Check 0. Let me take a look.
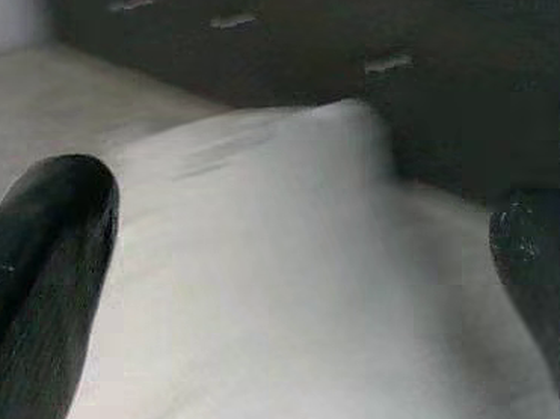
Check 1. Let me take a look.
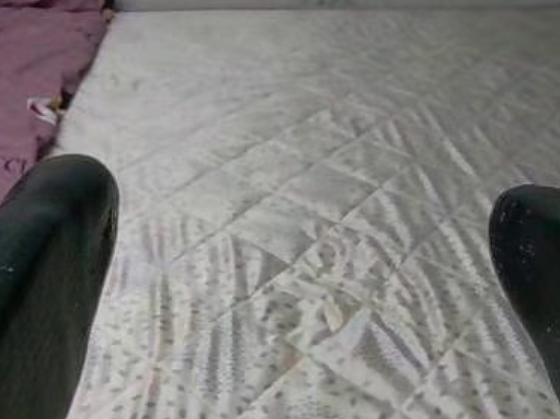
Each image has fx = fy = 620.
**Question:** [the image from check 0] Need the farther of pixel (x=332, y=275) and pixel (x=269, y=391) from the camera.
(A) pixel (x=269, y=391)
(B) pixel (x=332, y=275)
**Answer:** (B)

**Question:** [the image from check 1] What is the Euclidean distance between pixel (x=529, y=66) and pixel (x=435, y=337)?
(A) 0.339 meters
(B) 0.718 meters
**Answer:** (B)

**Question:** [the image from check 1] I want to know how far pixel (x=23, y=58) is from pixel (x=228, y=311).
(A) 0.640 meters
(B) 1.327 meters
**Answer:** (A)

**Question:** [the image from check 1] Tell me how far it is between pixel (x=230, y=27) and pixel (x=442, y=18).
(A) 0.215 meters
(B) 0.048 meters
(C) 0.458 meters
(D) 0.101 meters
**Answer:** (C)

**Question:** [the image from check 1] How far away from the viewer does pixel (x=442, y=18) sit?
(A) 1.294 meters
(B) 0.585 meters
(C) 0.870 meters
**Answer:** (A)

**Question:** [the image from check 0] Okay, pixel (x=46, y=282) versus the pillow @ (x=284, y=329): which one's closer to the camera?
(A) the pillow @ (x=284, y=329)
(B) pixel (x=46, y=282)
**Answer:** (B)

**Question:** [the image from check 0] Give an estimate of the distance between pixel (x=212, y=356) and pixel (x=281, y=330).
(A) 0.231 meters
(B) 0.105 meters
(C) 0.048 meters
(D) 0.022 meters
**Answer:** (C)

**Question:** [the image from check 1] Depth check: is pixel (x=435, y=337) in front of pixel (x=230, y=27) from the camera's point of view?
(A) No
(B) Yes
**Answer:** (B)

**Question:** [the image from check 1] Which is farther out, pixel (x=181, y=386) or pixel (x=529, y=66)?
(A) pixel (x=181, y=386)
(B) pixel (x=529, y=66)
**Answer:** (B)

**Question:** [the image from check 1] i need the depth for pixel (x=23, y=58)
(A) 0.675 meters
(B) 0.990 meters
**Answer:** (B)

